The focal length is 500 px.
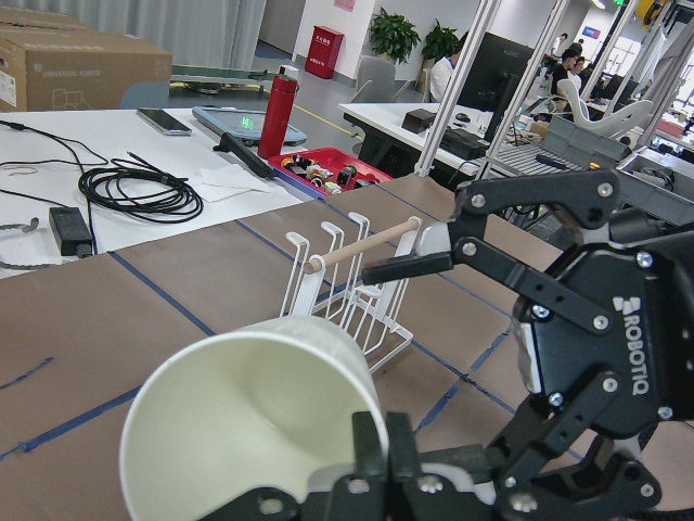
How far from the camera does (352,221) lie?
41.03 inches

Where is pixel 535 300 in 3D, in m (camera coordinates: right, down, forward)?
(0.071, 0.014, 0.193)

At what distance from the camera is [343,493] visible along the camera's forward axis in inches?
4.35

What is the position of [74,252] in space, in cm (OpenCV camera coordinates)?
(-43.2, -1.6, 78.9)

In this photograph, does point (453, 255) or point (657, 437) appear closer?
point (453, 255)

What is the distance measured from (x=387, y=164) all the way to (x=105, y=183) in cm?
140.8

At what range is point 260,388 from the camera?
21.3cm

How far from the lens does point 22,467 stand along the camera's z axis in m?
0.424

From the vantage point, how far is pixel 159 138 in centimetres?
128.7

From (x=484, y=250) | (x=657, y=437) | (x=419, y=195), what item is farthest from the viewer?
(x=419, y=195)

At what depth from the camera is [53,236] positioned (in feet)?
2.678

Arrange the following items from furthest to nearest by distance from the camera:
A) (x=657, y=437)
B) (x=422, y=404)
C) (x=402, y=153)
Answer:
(x=402, y=153) > (x=657, y=437) > (x=422, y=404)

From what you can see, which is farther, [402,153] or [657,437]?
[402,153]

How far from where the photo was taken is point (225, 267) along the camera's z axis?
765 millimetres

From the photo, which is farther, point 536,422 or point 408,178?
point 408,178

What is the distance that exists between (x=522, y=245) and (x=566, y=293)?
3.538 feet

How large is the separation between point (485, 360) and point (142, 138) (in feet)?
3.235

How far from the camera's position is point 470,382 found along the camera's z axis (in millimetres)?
713

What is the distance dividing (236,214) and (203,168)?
0.214 meters

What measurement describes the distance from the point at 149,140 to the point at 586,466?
126.2 centimetres

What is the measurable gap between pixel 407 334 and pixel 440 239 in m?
0.564

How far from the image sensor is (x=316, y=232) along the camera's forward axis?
3.115ft

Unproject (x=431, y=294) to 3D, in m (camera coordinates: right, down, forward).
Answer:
(0.143, 0.056, 0.887)
